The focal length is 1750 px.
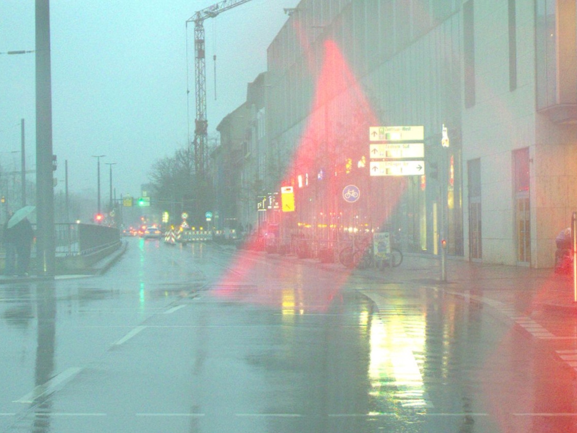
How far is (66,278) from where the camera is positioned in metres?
43.3

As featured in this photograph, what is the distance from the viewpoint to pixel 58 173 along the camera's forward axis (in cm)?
4559

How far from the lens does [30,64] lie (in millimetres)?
39620

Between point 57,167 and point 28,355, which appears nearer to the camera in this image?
point 28,355

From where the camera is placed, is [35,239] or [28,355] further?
[35,239]

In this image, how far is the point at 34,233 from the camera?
44397mm

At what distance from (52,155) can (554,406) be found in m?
16.6

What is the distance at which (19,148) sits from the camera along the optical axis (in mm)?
39723

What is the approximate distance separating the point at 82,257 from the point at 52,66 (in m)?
8.61

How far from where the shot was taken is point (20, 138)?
130 feet

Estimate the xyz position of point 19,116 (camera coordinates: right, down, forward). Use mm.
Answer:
(-6086, -2257, 39596)

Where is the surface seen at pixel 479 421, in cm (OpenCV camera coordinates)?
(614, 655, 5635)

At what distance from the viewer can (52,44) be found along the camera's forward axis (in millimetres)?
45626

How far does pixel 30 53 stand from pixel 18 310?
5.79 metres

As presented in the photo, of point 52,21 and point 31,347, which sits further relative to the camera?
point 52,21

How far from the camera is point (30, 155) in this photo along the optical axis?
39.6 metres

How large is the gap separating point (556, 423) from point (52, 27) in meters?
18.6

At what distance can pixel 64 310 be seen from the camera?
4518 centimetres

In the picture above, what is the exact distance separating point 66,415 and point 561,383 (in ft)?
130

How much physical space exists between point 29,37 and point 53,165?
6.52 meters

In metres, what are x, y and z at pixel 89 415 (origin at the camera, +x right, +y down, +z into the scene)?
(-1.47, 1.45, 12.84)
